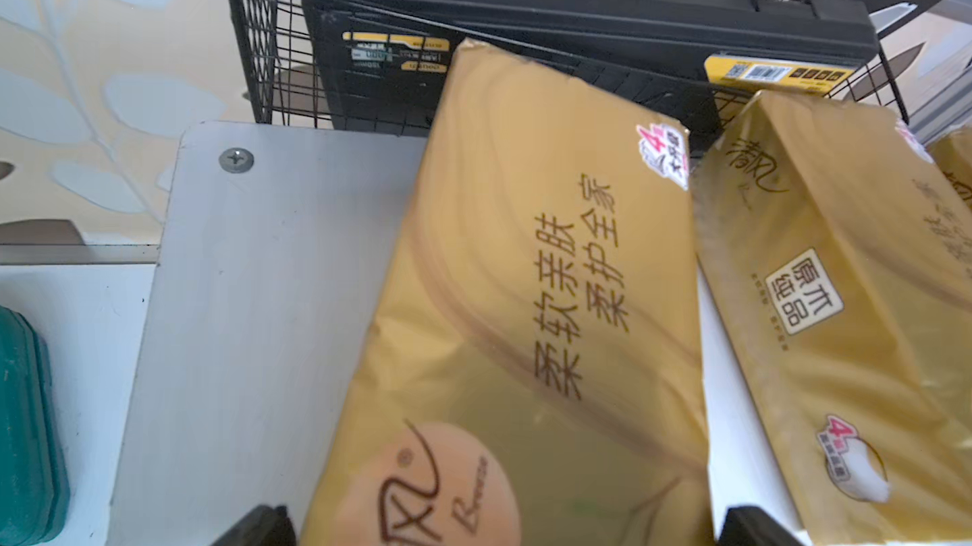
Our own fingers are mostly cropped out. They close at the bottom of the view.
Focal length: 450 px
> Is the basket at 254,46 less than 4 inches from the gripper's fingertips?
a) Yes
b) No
b
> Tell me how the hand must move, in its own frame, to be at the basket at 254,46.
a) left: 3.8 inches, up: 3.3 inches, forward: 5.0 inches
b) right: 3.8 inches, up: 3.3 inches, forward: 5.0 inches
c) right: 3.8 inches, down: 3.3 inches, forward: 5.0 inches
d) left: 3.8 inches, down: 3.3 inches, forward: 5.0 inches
a
